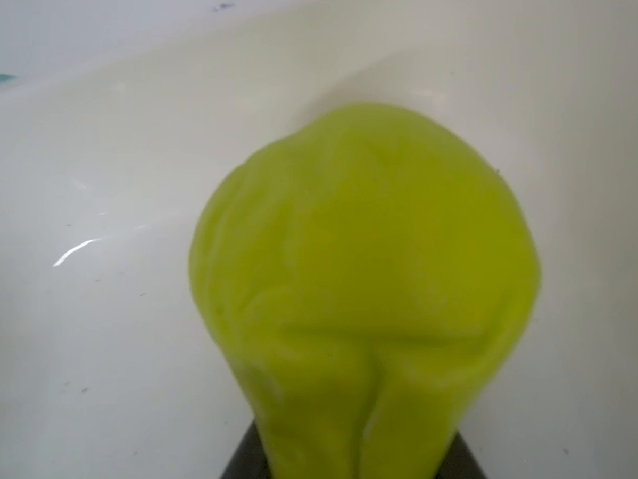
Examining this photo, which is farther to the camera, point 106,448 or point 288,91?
point 106,448

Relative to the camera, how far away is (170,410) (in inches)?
4.91

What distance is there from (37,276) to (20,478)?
0.197 feet

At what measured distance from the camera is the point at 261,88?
0.102 meters

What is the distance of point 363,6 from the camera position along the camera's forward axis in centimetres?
8.2

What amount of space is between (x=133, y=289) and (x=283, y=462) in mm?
90

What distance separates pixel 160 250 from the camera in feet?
0.453

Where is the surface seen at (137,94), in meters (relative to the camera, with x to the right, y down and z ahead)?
(-0.053, -0.040, 0.107)

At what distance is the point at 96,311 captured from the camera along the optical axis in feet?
0.452

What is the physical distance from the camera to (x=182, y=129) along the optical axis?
0.375 ft

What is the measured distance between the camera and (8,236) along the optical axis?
128 mm

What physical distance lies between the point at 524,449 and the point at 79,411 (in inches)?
5.56

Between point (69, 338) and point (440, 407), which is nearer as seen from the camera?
point (440, 407)

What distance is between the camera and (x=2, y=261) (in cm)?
12.9

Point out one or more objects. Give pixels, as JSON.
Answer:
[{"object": "bright green pear", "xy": [364, 247]}]

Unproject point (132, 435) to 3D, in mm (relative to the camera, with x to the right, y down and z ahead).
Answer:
(-60, 58, 125)

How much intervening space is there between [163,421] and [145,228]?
0.061 meters

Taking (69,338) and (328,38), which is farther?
(69,338)
